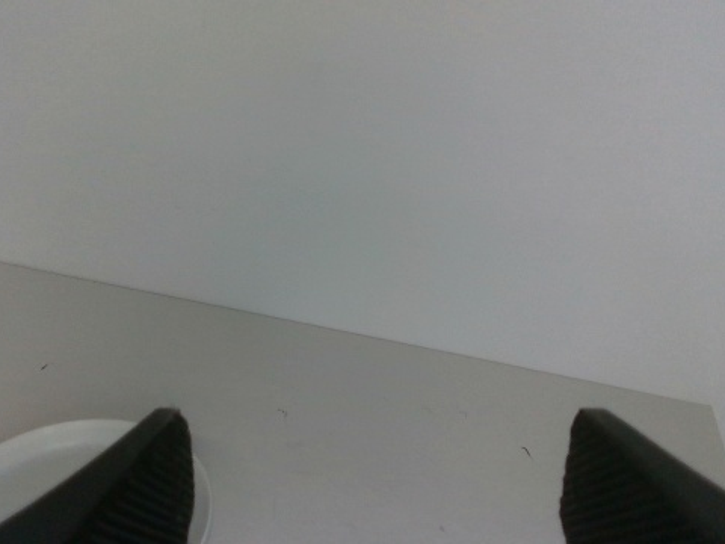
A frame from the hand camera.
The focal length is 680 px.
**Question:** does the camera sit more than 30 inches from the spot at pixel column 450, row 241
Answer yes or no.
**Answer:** No.

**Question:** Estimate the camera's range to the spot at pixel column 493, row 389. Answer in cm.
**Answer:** 65 centimeters.

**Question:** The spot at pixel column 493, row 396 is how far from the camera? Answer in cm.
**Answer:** 64 centimeters.

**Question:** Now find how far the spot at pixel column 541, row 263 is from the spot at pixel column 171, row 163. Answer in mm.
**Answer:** 363 millimeters.

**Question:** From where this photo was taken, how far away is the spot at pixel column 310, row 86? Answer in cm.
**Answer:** 59 centimeters.

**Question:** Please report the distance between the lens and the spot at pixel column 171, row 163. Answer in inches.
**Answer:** 26 inches.

